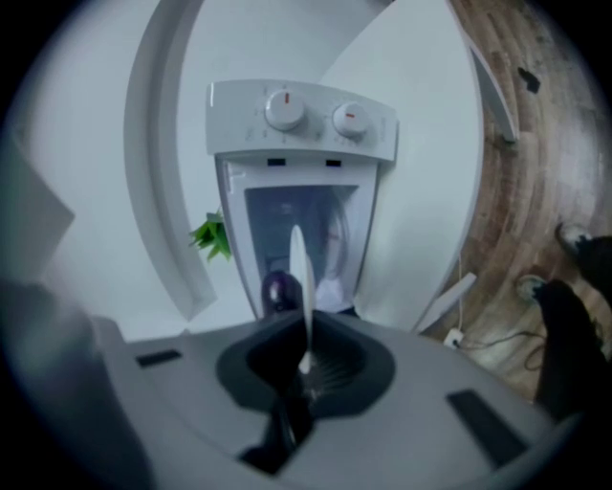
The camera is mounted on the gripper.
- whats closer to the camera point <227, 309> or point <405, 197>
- Point <405, 197> is nearer.
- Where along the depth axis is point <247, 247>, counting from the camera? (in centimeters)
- Somewhere near 20.6 cm.
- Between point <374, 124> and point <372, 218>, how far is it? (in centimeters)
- I get 16.4 cm.
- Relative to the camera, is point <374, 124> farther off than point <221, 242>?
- no
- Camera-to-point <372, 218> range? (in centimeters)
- It's 26.5 cm away.
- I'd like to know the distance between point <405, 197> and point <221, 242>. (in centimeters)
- Around 33.5 cm.
